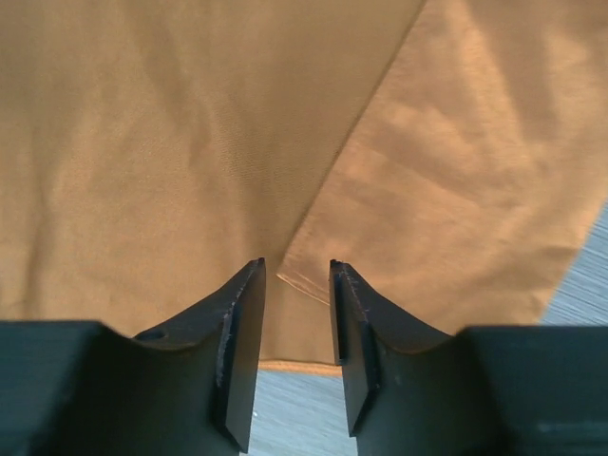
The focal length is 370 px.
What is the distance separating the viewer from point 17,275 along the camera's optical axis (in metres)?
0.208

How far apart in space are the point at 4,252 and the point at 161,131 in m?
0.116

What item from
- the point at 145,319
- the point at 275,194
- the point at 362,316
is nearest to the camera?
the point at 362,316

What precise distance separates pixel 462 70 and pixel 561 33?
0.144 ft

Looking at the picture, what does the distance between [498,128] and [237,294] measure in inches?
5.72

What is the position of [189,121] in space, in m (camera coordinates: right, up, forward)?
(-0.056, 0.052, 0.180)

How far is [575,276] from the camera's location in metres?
0.193

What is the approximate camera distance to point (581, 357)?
3.3 centimetres

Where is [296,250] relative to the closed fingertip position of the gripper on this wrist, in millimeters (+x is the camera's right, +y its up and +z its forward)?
(-2, 6, 47)

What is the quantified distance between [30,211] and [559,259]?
0.280 meters

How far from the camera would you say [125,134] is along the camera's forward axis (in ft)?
0.599

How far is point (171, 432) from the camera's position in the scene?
0.057 meters

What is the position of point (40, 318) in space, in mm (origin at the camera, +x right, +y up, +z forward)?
(-155, -53, 216)

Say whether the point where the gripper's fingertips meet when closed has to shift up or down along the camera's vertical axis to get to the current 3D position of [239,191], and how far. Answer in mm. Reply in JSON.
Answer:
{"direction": "up", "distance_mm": 36}

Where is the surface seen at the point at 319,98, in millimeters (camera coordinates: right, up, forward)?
(7, 61, 174)

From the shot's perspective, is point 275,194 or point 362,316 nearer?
point 362,316

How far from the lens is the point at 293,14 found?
0.164 m

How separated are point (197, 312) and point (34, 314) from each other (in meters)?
0.183

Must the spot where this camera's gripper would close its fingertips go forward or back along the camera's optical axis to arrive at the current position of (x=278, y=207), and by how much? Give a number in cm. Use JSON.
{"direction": "forward", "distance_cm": 4.0}

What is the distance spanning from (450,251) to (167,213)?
0.487ft

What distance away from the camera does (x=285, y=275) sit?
200 millimetres

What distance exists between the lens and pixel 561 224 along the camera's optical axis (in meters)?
0.186

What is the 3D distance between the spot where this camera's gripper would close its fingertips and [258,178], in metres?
0.060

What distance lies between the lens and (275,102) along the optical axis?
0.175m

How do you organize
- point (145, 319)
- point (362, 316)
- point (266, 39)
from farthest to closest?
point (145, 319) > point (266, 39) > point (362, 316)

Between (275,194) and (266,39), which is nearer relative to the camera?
(266,39)

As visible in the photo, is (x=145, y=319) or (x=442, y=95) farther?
(x=145, y=319)
